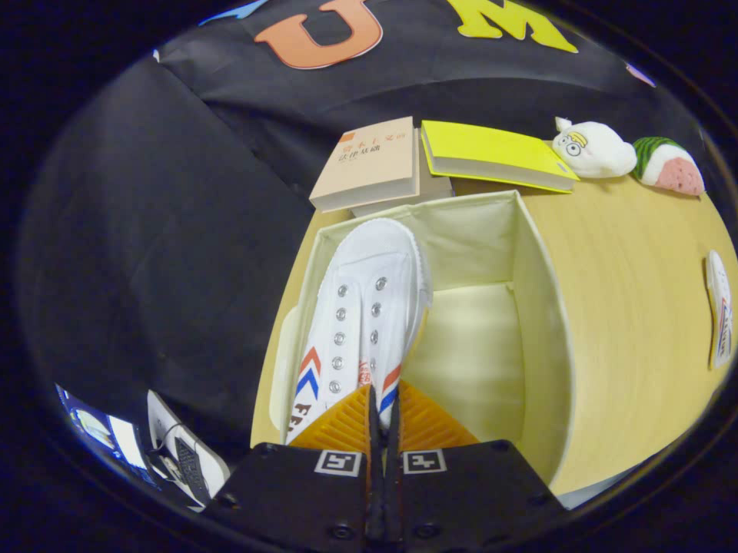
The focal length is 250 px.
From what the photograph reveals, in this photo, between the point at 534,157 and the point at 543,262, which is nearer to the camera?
the point at 543,262

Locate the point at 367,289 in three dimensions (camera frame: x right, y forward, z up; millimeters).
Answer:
(-1, 151, -9)

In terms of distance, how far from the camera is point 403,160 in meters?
0.32

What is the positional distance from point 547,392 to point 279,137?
869 mm

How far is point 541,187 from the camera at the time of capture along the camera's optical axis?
0.31 m

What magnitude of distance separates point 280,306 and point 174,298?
0.38 m

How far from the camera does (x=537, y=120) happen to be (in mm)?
394

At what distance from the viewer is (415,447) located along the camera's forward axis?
7.0 centimetres

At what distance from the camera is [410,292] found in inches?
5.32

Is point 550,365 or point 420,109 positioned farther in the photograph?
point 420,109

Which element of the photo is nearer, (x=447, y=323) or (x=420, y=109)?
(x=447, y=323)

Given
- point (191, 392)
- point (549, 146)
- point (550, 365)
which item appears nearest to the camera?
point (550, 365)

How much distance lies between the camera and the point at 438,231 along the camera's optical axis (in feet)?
0.71

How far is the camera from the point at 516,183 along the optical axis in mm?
309

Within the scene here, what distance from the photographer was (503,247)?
221 millimetres

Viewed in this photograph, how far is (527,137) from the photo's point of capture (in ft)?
1.12

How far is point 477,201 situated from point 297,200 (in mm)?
768

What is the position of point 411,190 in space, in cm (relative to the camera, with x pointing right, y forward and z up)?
(5.6, 31.3, 13.4)

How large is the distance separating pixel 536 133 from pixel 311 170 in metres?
0.70

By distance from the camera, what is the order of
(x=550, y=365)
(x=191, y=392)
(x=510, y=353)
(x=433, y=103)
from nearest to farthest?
(x=550, y=365)
(x=510, y=353)
(x=433, y=103)
(x=191, y=392)

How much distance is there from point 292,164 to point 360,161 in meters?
0.48

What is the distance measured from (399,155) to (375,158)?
0.04 m

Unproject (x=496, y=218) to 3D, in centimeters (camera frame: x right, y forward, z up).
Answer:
(10.9, 18.8, 5.8)
